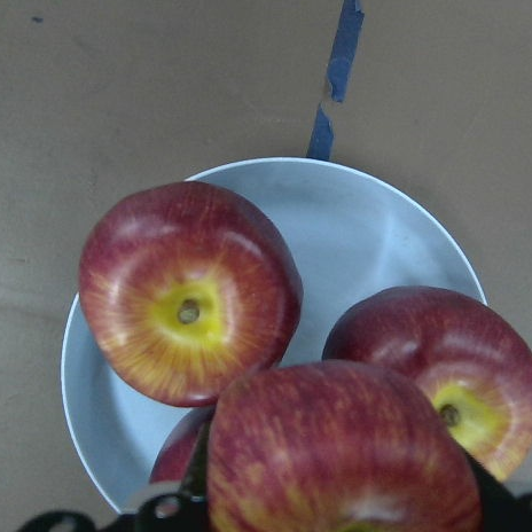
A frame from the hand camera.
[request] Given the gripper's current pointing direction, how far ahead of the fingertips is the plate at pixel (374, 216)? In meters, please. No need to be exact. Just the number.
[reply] 0.07
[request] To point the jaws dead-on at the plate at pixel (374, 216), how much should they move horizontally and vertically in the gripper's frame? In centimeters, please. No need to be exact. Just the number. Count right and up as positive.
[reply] 3, 7
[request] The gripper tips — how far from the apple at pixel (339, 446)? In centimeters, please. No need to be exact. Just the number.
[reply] 6
